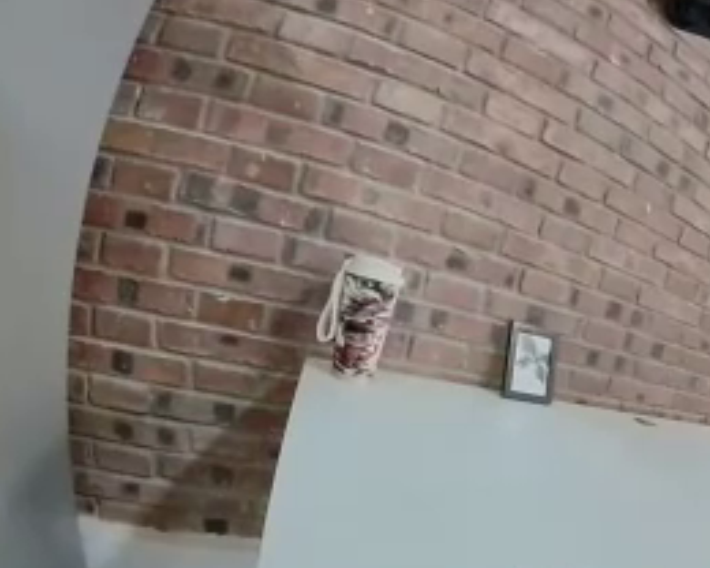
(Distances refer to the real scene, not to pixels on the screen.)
distance from the point at (x=462, y=465) to the point at (x=613, y=566) is roughly nineteen centimetres
The distance between the lens and the point at (x=162, y=356) is seventy-two centimetres.
Out of the point at (x=659, y=563) and the point at (x=462, y=465), the one further from the camera is the point at (x=462, y=465).
Seen from the camera, of the point at (x=613, y=566) and the point at (x=634, y=326) the further one is the point at (x=634, y=326).
